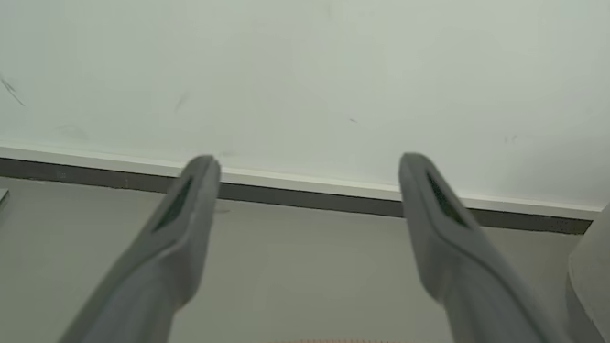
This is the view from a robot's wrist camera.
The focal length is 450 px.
Q: Which has the lower depth value, point 428,211 or point 242,80?
A: point 428,211
Q: Which is nearer to us in this shot, point 554,151 or point 265,37?
A: point 265,37
Q: Estimate depth: point 575,86.
A: 717 millimeters
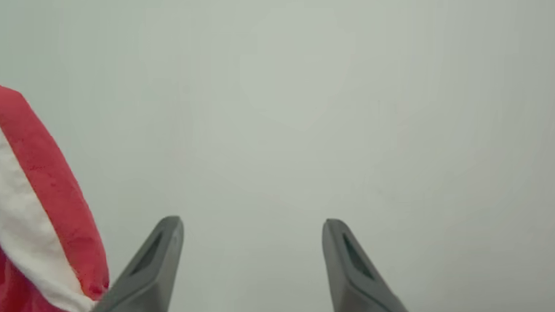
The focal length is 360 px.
Q: Estimate depth: point 302,246.
A: 708 millimeters
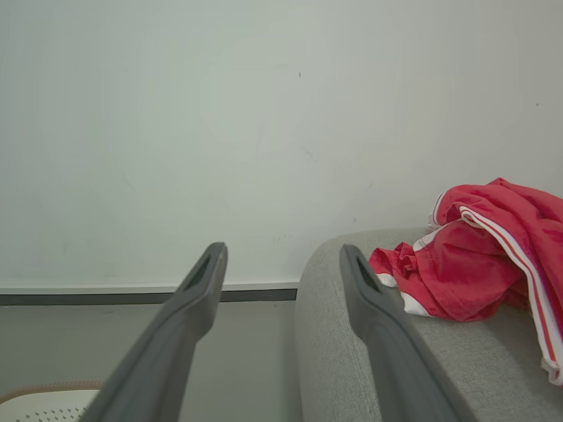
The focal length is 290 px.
Q: Estimate depth: point 232,157.
A: 673 millimeters
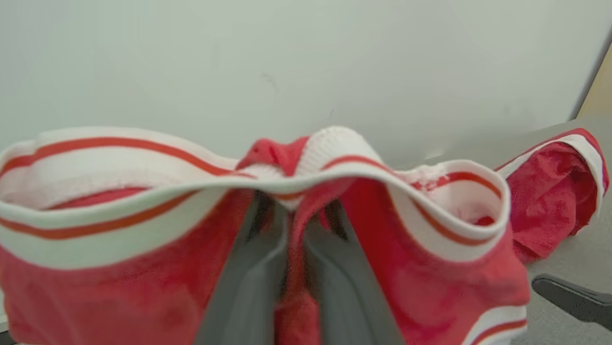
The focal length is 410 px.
Q: Estimate depth: point 578,12.
A: 1236 millimeters
